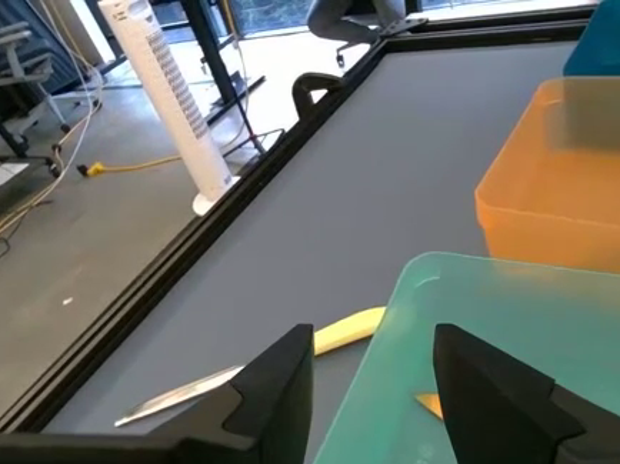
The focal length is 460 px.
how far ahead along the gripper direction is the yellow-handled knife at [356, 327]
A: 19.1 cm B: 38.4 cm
A
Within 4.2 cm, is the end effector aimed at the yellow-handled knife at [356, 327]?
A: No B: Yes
A
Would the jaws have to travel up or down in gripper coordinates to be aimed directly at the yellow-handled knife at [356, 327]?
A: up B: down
B
